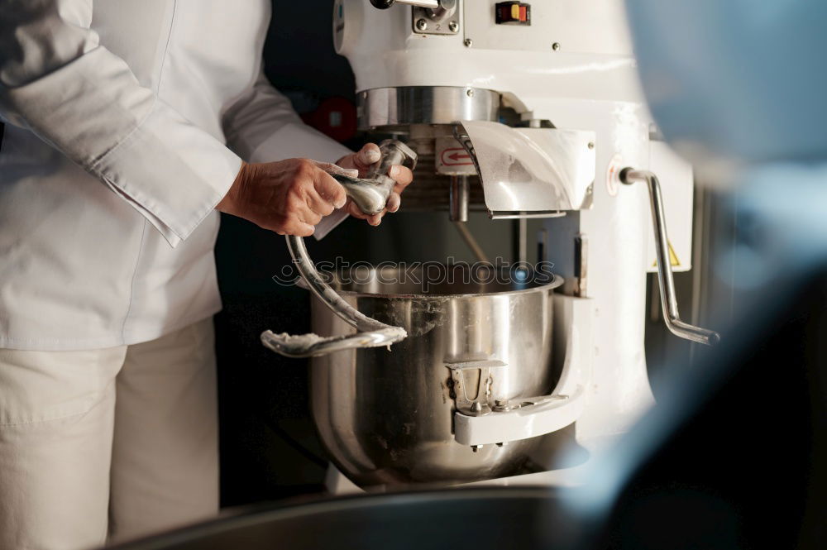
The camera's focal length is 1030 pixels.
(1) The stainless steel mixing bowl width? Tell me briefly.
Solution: Close to 29.7 cm.
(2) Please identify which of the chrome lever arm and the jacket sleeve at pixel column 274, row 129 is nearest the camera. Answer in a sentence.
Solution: The chrome lever arm is nearer the lens.
